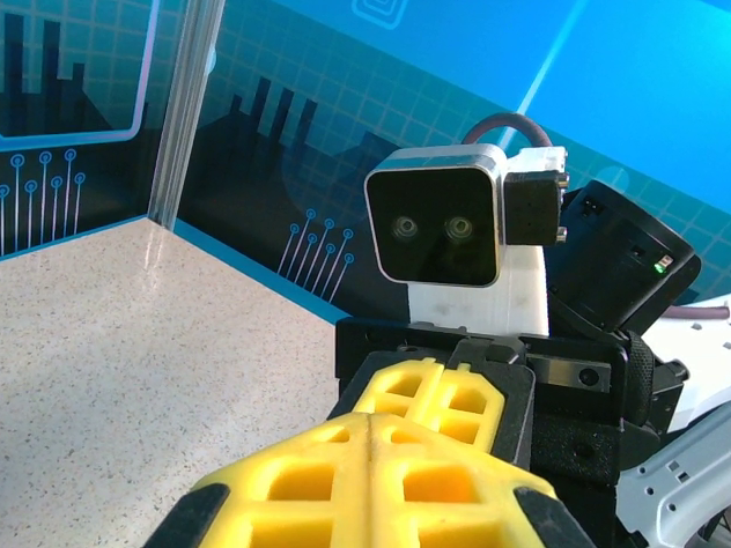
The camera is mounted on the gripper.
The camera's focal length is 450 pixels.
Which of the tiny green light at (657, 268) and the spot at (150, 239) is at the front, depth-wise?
The tiny green light at (657, 268)

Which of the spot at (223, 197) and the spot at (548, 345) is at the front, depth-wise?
The spot at (548, 345)

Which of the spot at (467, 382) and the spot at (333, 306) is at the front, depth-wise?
The spot at (467, 382)

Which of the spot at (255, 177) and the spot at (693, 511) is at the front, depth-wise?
The spot at (693, 511)

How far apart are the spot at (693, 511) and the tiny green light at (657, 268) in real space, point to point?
Approximately 11.8 inches

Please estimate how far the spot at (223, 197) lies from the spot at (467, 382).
Approximately 30.4 inches

